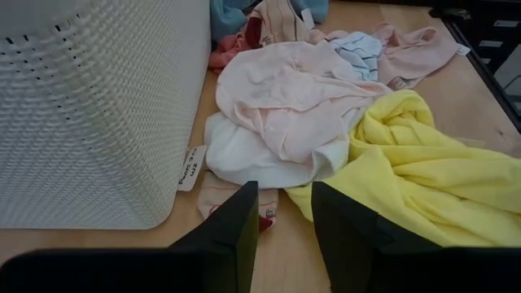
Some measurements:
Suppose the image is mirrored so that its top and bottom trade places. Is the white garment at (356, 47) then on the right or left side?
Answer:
right
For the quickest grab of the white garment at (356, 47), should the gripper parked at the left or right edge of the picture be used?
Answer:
right
